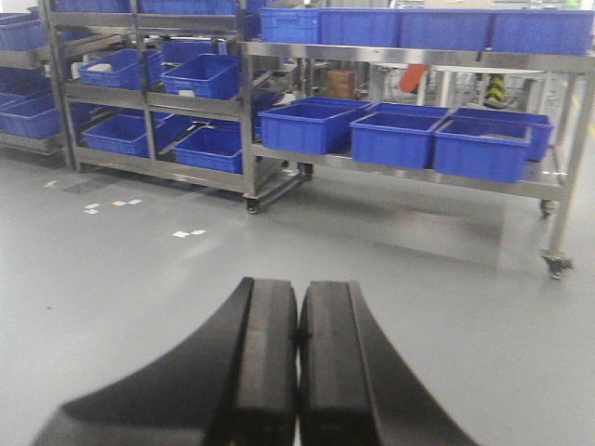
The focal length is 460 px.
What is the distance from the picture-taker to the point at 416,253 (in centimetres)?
209.7

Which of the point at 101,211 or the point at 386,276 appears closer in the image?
the point at 386,276

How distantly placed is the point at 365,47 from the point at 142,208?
4.818 feet

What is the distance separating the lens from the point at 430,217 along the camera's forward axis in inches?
96.77

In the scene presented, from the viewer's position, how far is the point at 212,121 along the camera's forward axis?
2945mm

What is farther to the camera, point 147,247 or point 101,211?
point 101,211

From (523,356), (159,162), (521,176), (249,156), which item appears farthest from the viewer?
(159,162)

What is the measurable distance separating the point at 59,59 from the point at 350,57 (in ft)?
5.981

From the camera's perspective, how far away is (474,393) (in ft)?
4.370

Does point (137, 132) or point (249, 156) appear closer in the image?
point (249, 156)

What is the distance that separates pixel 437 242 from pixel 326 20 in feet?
3.798

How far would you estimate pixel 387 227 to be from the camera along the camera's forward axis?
234.7 cm

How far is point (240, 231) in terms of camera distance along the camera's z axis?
229.0cm

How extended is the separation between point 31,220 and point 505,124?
241.8 centimetres

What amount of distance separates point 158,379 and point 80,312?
5.874ft

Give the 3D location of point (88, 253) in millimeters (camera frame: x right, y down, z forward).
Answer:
(-901, 233, 2091)

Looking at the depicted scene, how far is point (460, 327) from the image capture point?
1.610 m

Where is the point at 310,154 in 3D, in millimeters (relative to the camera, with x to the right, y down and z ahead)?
(110, -232, 2246)

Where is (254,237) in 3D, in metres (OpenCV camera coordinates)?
(-0.163, 0.174, 2.240)

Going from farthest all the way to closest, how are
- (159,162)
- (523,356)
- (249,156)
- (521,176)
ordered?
(159,162) > (249,156) > (521,176) > (523,356)

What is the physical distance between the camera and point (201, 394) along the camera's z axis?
68 millimetres

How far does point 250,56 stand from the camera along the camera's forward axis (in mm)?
2273

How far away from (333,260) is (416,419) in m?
1.985
